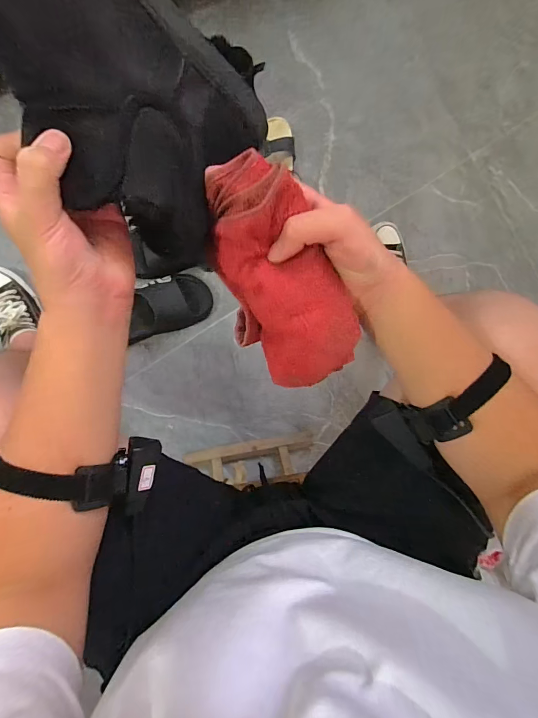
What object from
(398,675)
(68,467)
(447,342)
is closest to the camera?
(398,675)

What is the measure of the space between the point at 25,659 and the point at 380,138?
42.19 inches

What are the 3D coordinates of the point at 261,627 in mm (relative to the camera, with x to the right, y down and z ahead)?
(-6, 197, 267)

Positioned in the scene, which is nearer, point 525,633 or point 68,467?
point 525,633

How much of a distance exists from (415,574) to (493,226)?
0.960 meters

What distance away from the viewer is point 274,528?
446 millimetres

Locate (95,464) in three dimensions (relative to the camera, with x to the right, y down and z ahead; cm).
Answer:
(-14.6, 8.8, 30.4)

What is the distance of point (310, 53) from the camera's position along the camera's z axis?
0.868 meters

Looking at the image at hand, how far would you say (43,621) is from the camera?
28.7cm

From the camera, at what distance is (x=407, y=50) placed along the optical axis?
872 mm

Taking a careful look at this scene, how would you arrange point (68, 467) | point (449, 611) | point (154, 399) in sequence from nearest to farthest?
point (449, 611)
point (68, 467)
point (154, 399)

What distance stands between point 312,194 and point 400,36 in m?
0.903

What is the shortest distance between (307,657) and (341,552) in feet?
0.349

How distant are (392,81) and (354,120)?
123 millimetres

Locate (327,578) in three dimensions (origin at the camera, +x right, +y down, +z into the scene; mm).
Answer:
(51, 191, 317)

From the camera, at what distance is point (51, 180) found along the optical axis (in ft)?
0.750

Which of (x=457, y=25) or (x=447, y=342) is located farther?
(x=457, y=25)

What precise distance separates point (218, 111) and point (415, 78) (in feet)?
2.817

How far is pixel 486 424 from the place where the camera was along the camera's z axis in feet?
1.120

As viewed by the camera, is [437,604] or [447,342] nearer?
[437,604]

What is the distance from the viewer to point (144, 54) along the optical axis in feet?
0.809

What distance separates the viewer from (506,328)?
386 mm

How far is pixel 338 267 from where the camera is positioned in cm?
30.6
